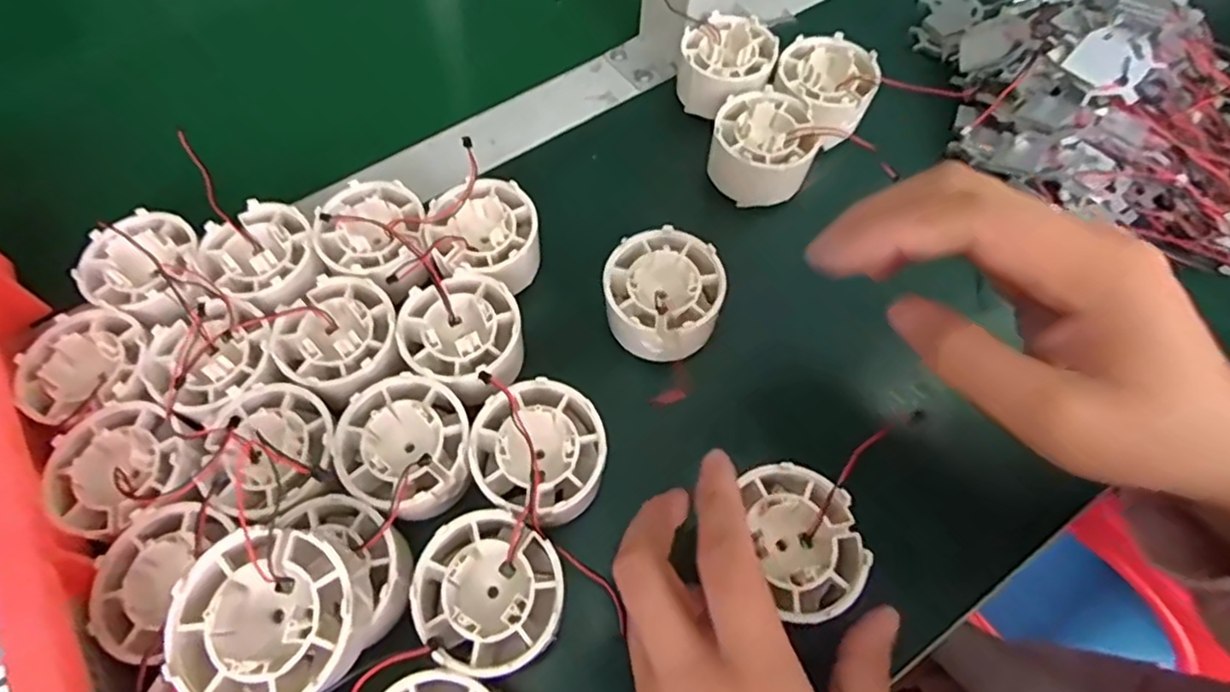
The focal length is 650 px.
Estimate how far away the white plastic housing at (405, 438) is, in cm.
26.0
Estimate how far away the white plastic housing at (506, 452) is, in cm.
26.0
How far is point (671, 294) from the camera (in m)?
0.276
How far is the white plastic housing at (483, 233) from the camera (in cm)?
31.6
